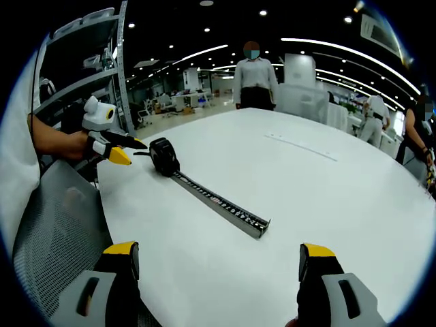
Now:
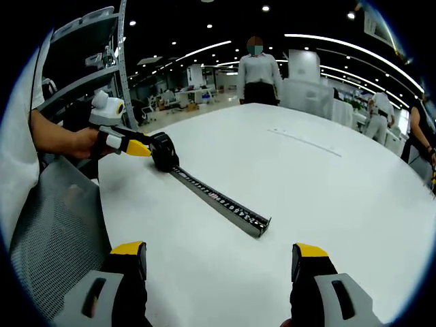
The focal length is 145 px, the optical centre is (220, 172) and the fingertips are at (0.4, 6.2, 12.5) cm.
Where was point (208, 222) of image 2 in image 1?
[208, 224]
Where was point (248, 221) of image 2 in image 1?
[249, 223]
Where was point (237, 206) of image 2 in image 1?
[238, 209]
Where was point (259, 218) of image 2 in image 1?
[259, 220]
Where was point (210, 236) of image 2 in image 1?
[213, 238]
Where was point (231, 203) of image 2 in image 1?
[232, 206]
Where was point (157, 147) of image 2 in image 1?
[158, 152]
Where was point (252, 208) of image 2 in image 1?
[252, 210]
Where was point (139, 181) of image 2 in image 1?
[140, 185]
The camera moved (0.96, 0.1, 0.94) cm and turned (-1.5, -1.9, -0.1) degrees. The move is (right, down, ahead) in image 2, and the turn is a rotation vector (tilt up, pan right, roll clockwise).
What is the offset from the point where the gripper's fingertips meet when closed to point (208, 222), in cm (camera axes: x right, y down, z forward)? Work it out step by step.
Same point in image 1: (208, 224)
Lens distortion: small
Corrected for the turn = (208, 224) rotated by (1.5, 1.9, 0.1) degrees = (213, 220)
Disparity in x = 213 − 208 = 5 px, too small to triangulate
Estimated depth ≈ 20.6 cm
Right of the camera ≈ -1.8 cm
Down from the camera ≈ 7.4 cm
From the fingertips = (right, down, depth) − fingertips = (-1.8, 7.4, 20.6) − (0.4, 6.2, 12.5) = (-2.2, 1.2, 8.1) cm
Between the fingers? no
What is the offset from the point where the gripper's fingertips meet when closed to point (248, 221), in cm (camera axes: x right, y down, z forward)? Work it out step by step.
Same point in image 1: (249, 223)
Lens distortion: small
Corrected for the turn = (249, 223) rotated by (1.5, 1.9, 0.1) degrees = (254, 219)
Disparity in x = 254 − 248 = 6 px, too small to triangulate
Estimated depth ≈ 19.2 cm
Right of the camera ≈ 3.9 cm
Down from the camera ≈ 6.9 cm
From the fingertips = (right, down, depth) − fingertips = (3.9, 6.9, 19.2) − (0.4, 6.2, 12.5) = (3.5, 0.7, 6.7) cm
Between the fingers? no
